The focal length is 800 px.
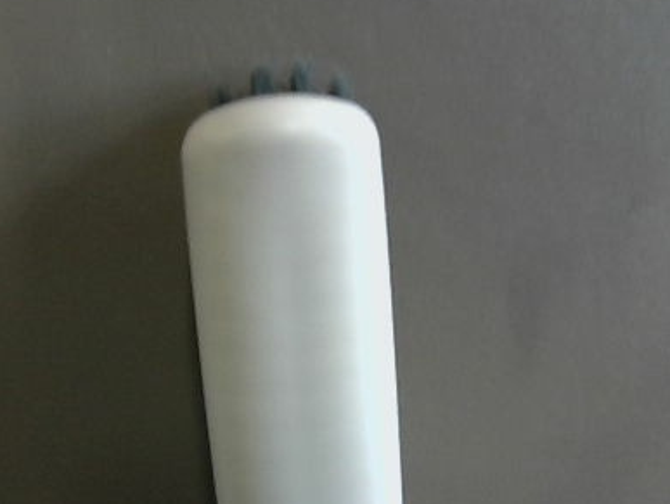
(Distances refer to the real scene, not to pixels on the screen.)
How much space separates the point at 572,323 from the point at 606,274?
1.6cm

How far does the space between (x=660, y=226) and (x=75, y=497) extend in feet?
0.595

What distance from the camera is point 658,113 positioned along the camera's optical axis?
0.213 metres

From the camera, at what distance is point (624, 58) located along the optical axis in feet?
0.687

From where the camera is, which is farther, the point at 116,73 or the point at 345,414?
the point at 116,73

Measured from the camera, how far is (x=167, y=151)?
20.9 centimetres

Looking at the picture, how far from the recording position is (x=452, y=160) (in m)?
0.213

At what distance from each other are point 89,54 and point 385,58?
75 mm

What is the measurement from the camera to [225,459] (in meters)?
0.172

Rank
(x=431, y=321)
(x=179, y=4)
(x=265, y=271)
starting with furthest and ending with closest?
1. (x=431, y=321)
2. (x=179, y=4)
3. (x=265, y=271)

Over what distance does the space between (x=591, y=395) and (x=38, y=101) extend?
0.561 feet

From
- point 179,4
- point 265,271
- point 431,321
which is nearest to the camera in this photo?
point 265,271

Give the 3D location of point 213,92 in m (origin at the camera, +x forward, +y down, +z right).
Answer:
(0.206, -0.041, -0.031)

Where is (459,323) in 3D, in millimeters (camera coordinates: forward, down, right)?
(223, 20, 35)

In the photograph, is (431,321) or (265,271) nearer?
(265,271)

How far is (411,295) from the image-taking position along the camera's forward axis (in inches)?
8.69

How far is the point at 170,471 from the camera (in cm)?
22.9

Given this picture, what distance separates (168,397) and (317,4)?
0.114 m

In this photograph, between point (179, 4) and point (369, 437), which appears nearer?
point (369, 437)

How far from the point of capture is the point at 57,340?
0.219 metres

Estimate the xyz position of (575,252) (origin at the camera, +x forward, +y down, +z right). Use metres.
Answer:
(0.220, 0.000, 0.066)

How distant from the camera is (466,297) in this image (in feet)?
0.727

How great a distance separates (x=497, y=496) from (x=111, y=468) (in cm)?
11.2
